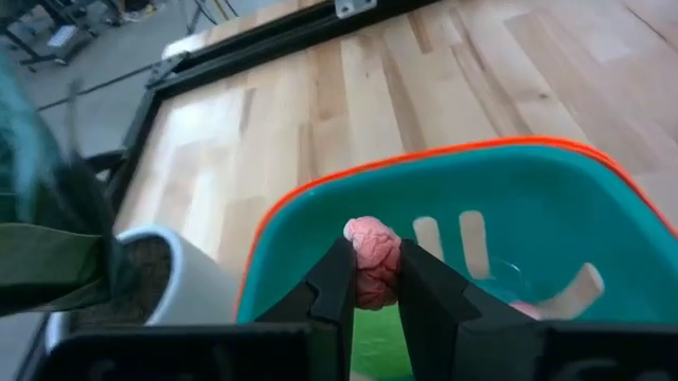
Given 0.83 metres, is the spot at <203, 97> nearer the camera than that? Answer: yes
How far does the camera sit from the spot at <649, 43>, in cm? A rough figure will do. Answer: about 29 centimetres
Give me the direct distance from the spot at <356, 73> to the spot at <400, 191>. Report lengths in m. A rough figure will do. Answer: about 0.24 metres
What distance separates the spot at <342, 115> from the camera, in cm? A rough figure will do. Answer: about 36 centimetres
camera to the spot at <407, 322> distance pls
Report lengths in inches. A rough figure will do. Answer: about 3 inches
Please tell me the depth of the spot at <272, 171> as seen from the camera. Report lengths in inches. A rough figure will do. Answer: about 13 inches
